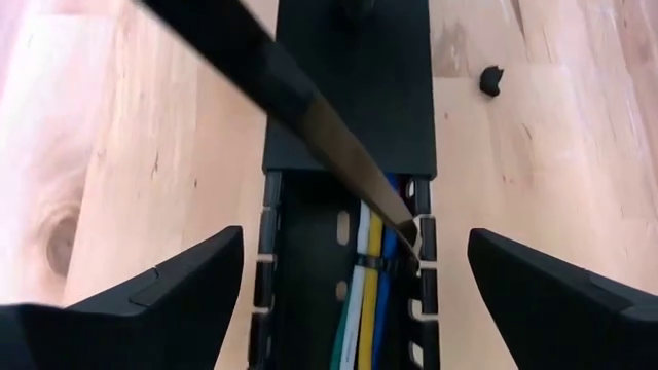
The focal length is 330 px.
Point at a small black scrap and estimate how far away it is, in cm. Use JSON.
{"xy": [491, 75], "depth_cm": 15.4}
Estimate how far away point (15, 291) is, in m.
0.13
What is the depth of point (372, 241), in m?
0.12
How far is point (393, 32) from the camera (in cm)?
10.2
